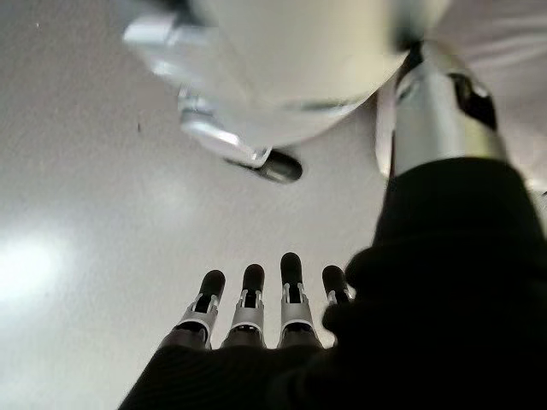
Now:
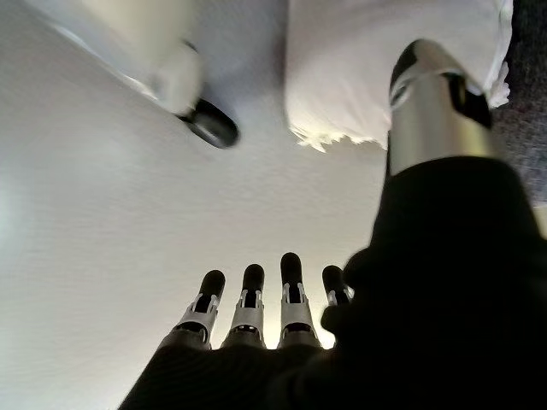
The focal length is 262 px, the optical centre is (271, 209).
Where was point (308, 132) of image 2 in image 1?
hidden
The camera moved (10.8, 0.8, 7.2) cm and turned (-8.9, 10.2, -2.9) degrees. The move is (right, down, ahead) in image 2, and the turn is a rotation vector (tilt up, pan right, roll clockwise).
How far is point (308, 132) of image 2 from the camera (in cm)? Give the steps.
Match in image 1: hidden, so can't triangulate
Depth by eye: about 49.6 cm
